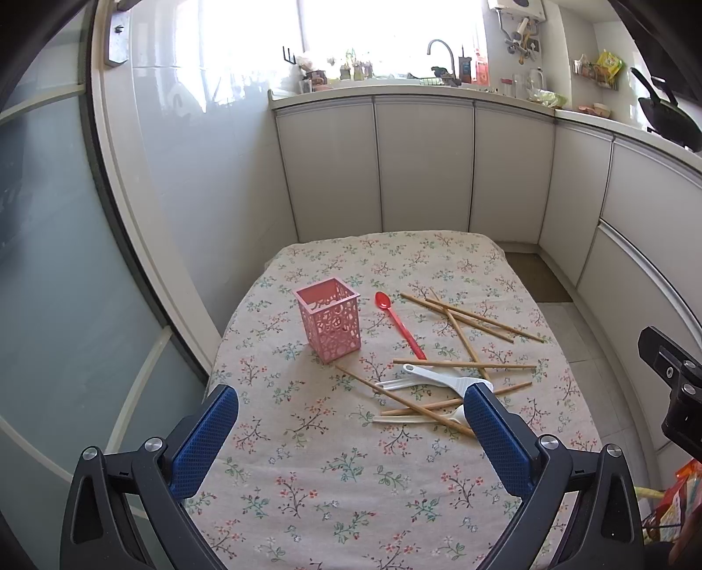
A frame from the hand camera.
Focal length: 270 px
Any idea how far the spot at (361, 209) is from the spot at (302, 151)? Give it in m. Round it. Just the number. -> 0.37
distance from camera to the spot at (331, 115)? Give it in m. Round it. Just the number. -> 0.87
How far away does the spot at (562, 365) sit from the point where this was shot? Give it in m. Round it. Just the number. -> 0.35
Let me know the depth of the spot at (238, 207). Give it in m. Round it. Just the number. -> 0.72
What's the range from the camera to the spot at (236, 210)? Give it in m. Round it. Just the number. -> 0.71
